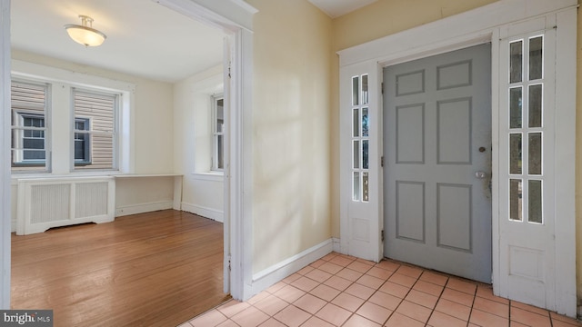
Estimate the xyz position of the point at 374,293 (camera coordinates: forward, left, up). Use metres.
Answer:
(2.17, -0.70, -1.10)

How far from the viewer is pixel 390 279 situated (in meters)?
2.41

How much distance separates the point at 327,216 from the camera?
3.12 m

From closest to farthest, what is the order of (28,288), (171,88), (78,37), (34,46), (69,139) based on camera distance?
(28,288) → (78,37) → (34,46) → (69,139) → (171,88)

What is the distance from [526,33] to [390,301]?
7.78 feet

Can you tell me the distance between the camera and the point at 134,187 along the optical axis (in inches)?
201

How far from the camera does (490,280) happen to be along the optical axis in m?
2.27

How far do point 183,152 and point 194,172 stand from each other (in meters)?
0.60

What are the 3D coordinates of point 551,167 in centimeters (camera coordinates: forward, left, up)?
(193, -196, -3)

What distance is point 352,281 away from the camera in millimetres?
2393

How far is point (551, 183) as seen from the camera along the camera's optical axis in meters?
1.93

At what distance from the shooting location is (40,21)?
2.96 m

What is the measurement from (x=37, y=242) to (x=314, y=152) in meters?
3.89

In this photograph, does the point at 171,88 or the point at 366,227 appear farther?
the point at 171,88

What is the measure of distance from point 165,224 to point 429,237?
13.0 ft

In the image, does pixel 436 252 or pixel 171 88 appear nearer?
pixel 436 252

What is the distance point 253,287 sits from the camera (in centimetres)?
217

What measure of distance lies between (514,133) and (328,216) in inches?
76.2

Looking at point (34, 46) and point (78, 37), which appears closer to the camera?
point (78, 37)

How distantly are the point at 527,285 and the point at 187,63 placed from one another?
16.7 ft

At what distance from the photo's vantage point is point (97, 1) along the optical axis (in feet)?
8.46

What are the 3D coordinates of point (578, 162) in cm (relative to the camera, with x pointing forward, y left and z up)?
(185, -208, 1)

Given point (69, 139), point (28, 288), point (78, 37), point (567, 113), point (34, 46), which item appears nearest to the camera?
point (567, 113)
